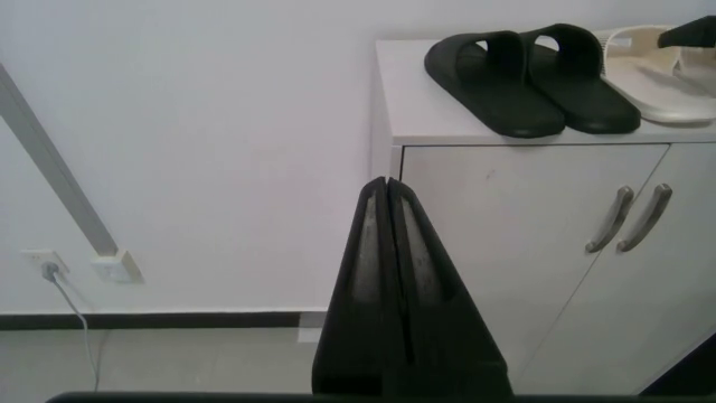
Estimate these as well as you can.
Weighing the spot at (685, 207) against the spot at (603, 320) for camera distance, the nearer is the spot at (685, 207).
The z-distance from the camera to the spot at (490, 53) is 38.0 centimetres.
Seen from the camera, the spot at (243, 118) lies at a depth of 57.0 centimetres.
The actual distance between the spot at (207, 40) and the spot at (490, 53) is close to 37.2 centimetres.
